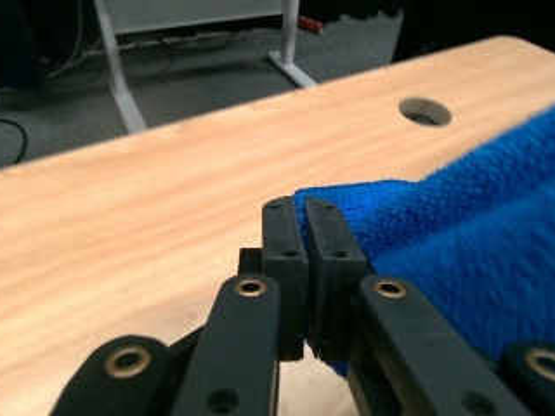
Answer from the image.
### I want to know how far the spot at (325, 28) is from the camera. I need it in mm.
Roughly 2209 mm.

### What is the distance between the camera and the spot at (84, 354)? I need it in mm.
Roughly 185 mm.

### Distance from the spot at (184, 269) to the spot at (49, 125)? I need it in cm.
Roughly 137.9 cm.

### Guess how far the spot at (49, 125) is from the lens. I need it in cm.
Roughly 131.8 cm.

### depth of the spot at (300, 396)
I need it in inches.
Roughly 7.1 in.

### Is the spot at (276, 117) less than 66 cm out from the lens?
Yes.

